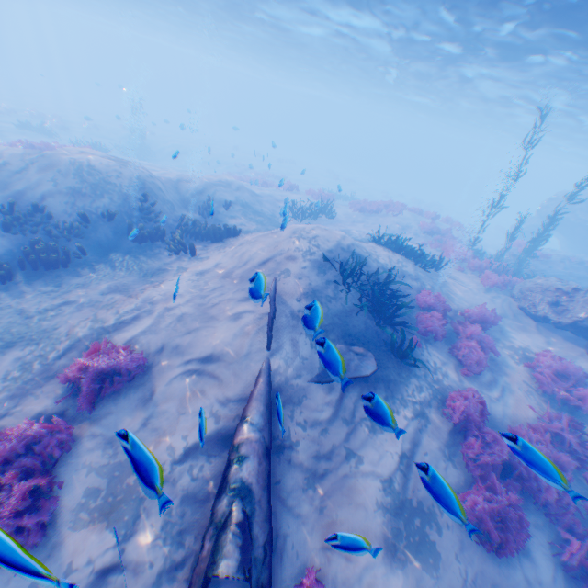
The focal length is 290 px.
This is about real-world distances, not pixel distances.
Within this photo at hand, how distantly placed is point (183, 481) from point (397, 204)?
2487 centimetres

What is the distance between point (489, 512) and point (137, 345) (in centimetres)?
833

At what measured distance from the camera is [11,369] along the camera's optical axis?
6297 millimetres

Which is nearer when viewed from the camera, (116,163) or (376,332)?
(376,332)

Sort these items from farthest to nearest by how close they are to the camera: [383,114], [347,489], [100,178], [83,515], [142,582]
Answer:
[383,114] → [100,178] → [347,489] → [83,515] → [142,582]

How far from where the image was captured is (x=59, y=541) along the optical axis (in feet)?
14.3

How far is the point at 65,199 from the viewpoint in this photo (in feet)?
33.4

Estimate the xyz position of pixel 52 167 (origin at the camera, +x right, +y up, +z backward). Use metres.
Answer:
(-8.52, 4.46, -10.39)

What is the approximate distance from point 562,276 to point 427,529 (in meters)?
19.4

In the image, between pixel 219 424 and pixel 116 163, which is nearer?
pixel 219 424

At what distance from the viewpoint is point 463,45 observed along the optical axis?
59.0 ft

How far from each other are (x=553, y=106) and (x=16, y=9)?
127355 mm

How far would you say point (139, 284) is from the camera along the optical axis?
29.0ft

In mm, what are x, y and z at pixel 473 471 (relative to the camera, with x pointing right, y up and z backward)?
(3947, -3907, -6461)

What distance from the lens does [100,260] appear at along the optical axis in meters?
9.77

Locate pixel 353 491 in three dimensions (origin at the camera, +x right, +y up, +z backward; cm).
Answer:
(113, -378, -561)

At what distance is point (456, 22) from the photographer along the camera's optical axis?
15.4 metres

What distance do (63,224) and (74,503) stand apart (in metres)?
8.85

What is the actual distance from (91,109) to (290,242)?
176ft

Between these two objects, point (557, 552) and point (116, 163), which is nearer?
point (557, 552)

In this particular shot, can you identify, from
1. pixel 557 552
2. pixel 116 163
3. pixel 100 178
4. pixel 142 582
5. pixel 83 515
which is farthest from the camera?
pixel 116 163

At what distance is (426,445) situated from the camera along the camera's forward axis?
6.64m

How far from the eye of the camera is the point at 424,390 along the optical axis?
7.59 metres
